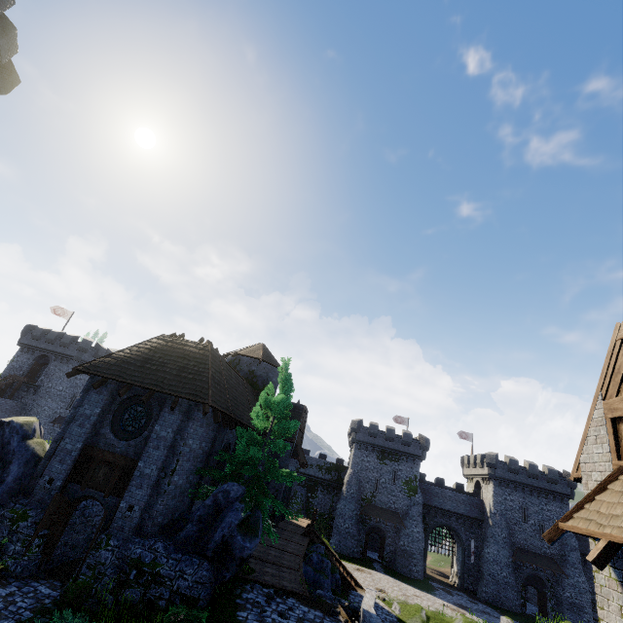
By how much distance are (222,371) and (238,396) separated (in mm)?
3068

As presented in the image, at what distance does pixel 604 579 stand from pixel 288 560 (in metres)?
14.6

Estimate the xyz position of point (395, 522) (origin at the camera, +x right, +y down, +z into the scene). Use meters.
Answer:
(11.35, 28.42, 42.00)

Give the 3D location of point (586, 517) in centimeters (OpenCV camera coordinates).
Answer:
(536, 401, 607)

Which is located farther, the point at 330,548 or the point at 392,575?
the point at 392,575

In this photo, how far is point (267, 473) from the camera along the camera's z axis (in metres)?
15.5

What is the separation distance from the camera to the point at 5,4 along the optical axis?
501 inches

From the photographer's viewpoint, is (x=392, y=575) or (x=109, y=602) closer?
(x=109, y=602)

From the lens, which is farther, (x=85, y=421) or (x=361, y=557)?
(x=361, y=557)

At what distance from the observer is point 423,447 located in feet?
151

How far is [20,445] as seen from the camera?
13883 mm

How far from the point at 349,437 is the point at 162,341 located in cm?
4603

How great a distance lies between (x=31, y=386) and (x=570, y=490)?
75.5 metres

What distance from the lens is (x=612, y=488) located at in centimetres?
610

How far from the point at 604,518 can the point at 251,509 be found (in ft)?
39.6

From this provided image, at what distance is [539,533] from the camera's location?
41.2 meters

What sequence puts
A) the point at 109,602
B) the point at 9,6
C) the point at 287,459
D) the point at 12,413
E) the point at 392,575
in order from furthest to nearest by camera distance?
the point at 12,413 → the point at 392,575 → the point at 287,459 → the point at 9,6 → the point at 109,602

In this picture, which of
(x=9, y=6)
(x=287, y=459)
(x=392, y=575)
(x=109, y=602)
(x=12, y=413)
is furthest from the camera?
(x=12, y=413)

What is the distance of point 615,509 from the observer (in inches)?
223

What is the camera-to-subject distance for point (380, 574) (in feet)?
115

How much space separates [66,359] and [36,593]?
4243 cm

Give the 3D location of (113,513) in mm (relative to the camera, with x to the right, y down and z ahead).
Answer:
(-8014, 8171, 12602)

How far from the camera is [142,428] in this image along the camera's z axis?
1415cm
